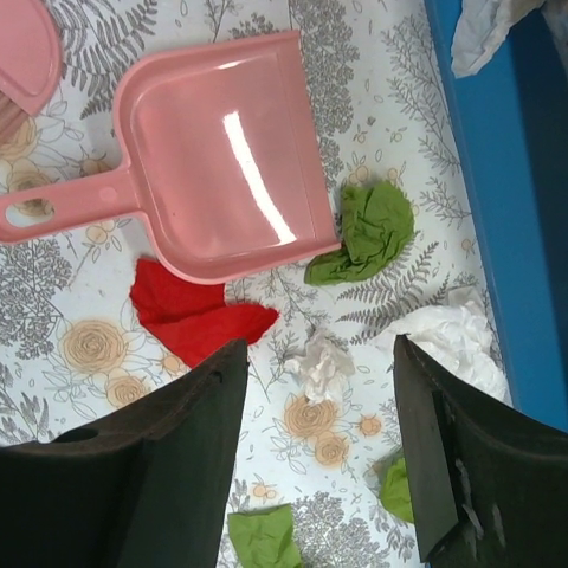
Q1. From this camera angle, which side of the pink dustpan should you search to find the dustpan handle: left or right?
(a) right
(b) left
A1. (b)

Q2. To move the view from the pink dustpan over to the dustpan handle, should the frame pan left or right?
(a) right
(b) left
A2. (b)

